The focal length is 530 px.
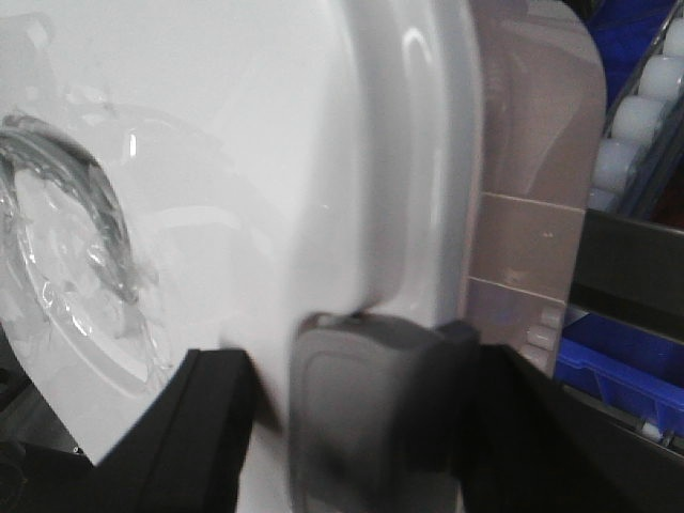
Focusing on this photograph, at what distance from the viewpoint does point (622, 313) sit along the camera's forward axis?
264 mm

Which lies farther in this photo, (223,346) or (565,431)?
(223,346)

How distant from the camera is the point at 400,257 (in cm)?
8.5

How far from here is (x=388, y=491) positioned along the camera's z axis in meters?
0.089

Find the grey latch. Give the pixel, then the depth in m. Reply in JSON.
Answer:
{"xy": [369, 406], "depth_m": 0.083}

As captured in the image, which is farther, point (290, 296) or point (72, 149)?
point (72, 149)

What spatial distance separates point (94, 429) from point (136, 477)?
141 millimetres

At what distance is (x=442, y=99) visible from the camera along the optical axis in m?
0.077

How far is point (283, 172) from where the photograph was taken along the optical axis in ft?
0.294

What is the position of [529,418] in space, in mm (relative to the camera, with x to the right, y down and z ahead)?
(29, 28, 84)

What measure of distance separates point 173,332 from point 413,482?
0.224 feet

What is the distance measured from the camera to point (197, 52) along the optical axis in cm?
9.4

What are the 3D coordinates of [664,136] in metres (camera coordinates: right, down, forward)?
(0.183, -0.058, 0.307)

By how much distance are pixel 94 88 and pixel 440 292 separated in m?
0.086

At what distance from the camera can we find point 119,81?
0.361 ft

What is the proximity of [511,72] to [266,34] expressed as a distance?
1.72 inches

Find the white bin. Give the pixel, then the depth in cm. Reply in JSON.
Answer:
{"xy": [529, 160], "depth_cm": 10.7}

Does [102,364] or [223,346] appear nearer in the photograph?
[223,346]

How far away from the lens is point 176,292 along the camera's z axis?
0.122 m
